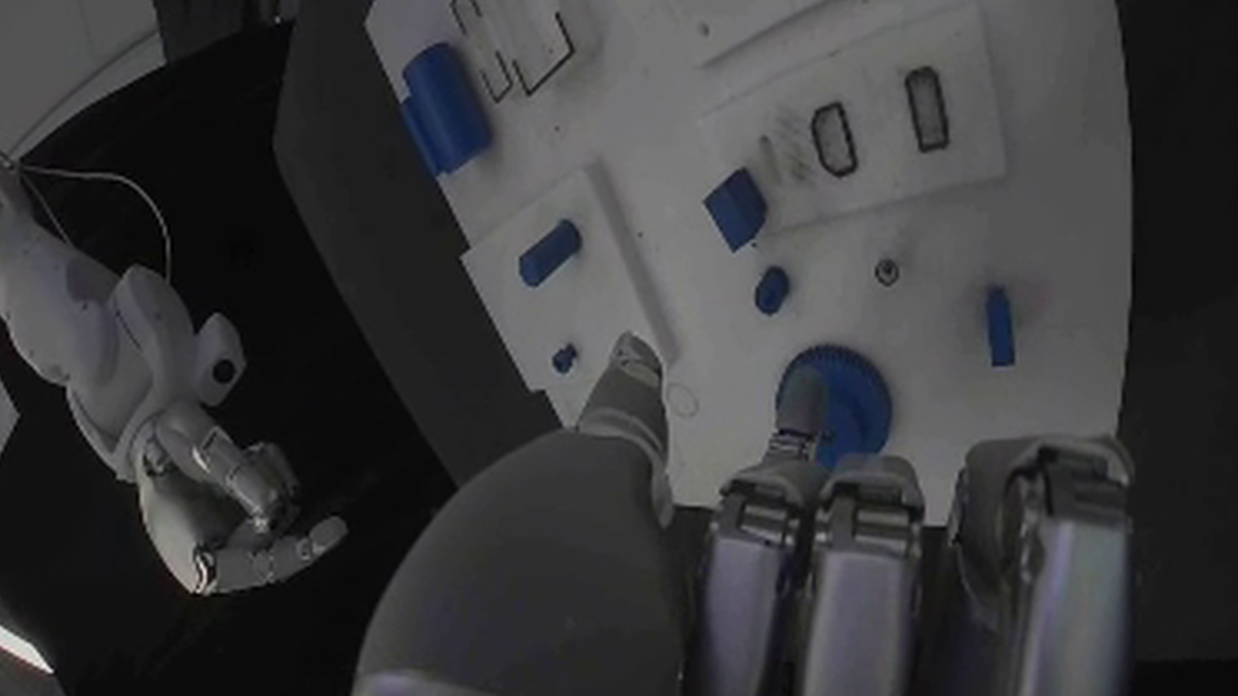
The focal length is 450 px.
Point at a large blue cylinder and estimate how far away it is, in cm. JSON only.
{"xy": [437, 111], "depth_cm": 22.5}
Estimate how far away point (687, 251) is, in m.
0.233
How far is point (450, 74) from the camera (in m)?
0.222
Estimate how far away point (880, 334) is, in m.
0.198
